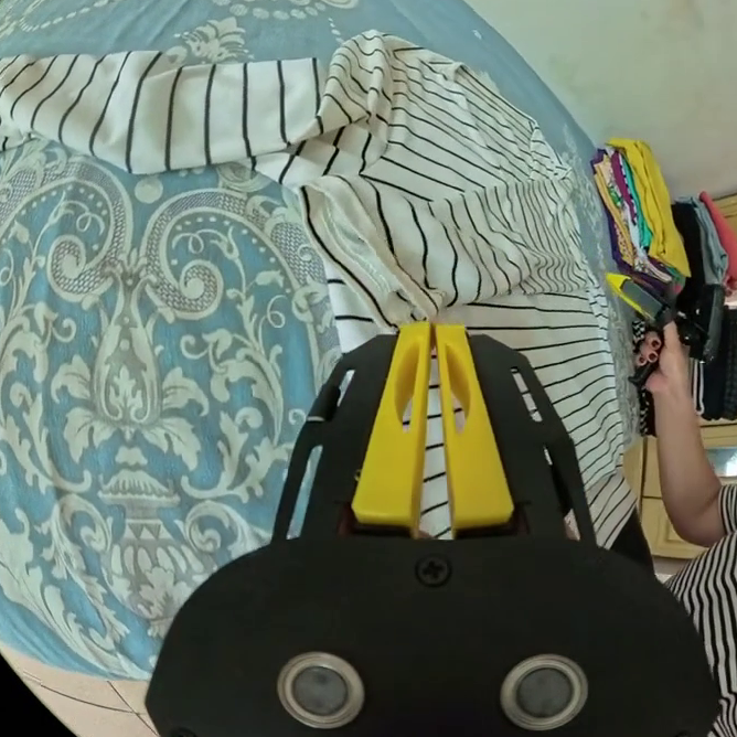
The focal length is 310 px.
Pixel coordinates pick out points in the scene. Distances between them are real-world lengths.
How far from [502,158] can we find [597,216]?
719 mm

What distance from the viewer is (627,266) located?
93.4 centimetres

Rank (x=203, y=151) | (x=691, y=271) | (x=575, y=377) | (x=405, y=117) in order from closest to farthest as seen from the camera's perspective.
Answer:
(x=203, y=151)
(x=405, y=117)
(x=575, y=377)
(x=691, y=271)

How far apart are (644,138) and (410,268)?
1.893 meters

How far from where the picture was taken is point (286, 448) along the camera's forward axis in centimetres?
30.1

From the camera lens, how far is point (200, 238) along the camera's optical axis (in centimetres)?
26.6

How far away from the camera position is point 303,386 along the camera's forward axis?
0.314 meters

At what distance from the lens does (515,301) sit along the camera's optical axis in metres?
0.491

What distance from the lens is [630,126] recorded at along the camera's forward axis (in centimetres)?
88.2

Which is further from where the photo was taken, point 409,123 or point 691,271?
point 691,271

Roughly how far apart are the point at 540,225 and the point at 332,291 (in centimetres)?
56.8

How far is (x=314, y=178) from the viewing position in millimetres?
289

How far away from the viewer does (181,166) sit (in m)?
0.236

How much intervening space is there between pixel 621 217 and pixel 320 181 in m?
1.317

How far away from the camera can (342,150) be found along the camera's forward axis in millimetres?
310

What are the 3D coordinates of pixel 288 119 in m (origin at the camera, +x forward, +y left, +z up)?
(0.258, 0.097, 0.252)

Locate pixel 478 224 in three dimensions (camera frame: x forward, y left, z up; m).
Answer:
(0.442, -0.171, 0.232)

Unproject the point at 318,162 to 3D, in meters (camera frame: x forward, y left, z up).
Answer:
(0.291, 0.063, 0.217)

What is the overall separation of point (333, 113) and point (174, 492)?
40.3 centimetres

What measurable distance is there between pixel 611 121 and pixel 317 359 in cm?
183.3

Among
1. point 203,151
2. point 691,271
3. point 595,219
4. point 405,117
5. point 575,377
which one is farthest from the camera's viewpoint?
point 691,271

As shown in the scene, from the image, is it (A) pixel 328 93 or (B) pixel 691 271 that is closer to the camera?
(A) pixel 328 93

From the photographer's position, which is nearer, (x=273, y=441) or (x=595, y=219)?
(x=273, y=441)
